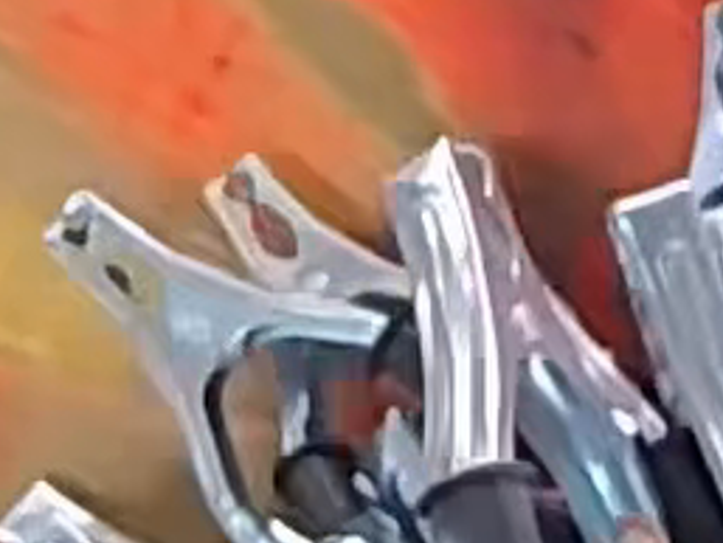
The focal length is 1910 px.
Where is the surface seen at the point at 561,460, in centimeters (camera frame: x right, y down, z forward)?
(4.5, 4.3, 43.2)

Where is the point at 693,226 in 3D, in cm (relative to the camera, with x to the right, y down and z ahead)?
(7.7, -1.1, 43.8)

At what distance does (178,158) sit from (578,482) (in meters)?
0.177

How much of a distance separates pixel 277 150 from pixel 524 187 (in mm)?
71

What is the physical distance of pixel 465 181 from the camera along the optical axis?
1.390 feet

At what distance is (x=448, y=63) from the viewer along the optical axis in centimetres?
54.4

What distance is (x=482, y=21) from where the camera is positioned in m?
0.544

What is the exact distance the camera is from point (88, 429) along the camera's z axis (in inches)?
21.53

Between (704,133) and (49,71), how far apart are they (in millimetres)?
190

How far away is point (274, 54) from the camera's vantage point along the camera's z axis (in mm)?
551

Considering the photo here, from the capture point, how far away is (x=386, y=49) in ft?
1.795

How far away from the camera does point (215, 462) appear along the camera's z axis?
45.4 centimetres

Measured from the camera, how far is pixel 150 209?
555 millimetres

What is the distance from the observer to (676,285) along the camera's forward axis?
0.436 meters

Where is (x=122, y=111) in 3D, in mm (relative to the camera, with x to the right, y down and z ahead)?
(-67, -45, 555)
